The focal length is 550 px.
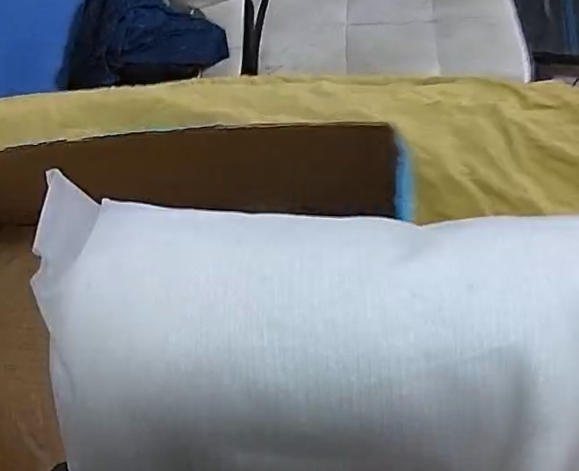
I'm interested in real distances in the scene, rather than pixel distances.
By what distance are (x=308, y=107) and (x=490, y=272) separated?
33.5 centimetres

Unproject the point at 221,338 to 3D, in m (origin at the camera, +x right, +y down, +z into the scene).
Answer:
(-0.009, 0.013, 0.069)

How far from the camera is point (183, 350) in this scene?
6.9 centimetres

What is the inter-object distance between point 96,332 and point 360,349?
35 millimetres

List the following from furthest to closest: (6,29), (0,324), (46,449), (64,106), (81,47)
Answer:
(81,47), (6,29), (64,106), (0,324), (46,449)

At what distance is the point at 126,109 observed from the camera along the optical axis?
425 mm

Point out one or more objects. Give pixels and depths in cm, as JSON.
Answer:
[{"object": "white pack", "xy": [336, 421], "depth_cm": 6.5}]

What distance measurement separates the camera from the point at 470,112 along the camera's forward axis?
1.167 feet

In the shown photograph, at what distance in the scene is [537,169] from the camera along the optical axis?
335mm

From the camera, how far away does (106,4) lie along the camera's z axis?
2.621 feet

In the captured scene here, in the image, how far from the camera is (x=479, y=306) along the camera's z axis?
6.6 centimetres

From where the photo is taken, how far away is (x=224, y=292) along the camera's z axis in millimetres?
72

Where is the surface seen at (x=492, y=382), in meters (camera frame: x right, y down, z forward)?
(0.025, 0.018, 0.062)

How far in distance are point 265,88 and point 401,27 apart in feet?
1.518

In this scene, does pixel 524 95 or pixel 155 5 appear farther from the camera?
pixel 155 5

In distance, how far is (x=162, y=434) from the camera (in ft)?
0.226

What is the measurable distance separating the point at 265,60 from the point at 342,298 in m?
0.782

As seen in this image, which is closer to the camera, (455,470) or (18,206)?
(455,470)
